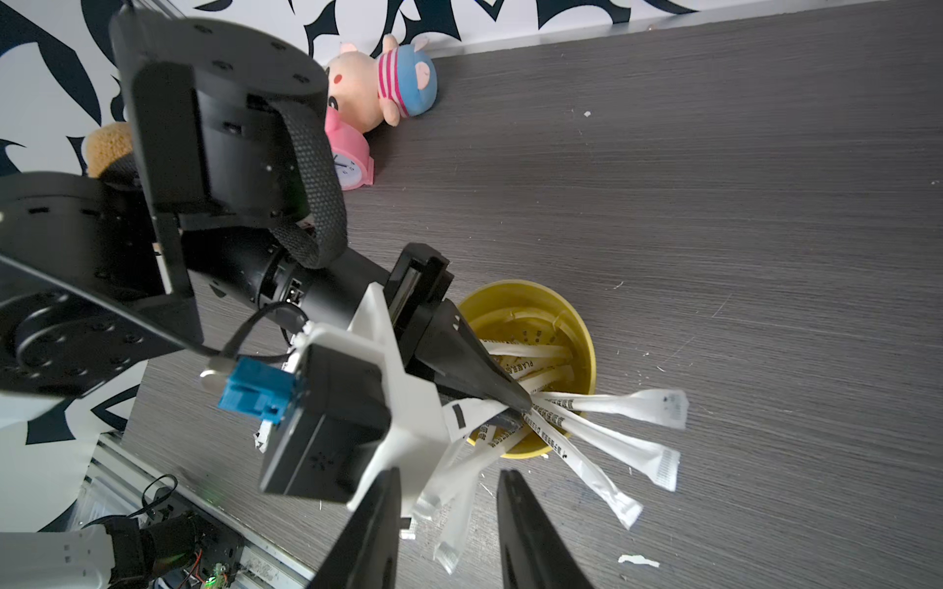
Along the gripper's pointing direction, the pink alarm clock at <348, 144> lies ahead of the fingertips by 41.4 cm.
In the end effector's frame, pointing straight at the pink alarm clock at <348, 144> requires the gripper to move up.
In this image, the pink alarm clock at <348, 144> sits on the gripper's left.
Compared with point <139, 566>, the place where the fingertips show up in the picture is higher.
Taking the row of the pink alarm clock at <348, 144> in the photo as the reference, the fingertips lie below it.
